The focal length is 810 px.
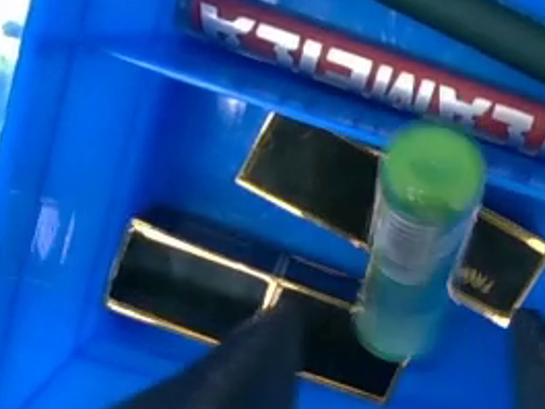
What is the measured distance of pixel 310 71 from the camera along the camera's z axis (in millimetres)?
198

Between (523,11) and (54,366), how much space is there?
139 mm

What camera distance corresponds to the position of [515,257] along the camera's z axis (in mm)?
192

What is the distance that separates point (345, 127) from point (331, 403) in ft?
0.292

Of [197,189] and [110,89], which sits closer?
[110,89]

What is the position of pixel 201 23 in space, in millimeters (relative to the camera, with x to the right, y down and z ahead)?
(-16, -43, 199)

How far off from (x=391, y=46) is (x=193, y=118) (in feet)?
0.175

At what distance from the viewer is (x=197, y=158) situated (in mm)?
215

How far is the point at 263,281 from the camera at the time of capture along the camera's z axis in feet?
0.644

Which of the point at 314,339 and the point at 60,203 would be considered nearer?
the point at 60,203

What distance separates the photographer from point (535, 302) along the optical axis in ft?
0.694

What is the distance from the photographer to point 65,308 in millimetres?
188

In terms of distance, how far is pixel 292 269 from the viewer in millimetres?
203

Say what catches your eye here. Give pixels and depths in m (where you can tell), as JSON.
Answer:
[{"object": "green tube", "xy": [420, 238]}, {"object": "blue bin", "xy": [65, 42], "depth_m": 0.145}, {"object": "black-gold lipsticks", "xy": [201, 279], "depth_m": 0.200}]

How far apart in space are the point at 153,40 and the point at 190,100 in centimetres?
2.9

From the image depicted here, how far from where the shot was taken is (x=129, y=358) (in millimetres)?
212

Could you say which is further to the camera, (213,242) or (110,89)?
(213,242)

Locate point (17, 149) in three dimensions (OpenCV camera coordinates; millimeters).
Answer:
(-41, -9, 142)
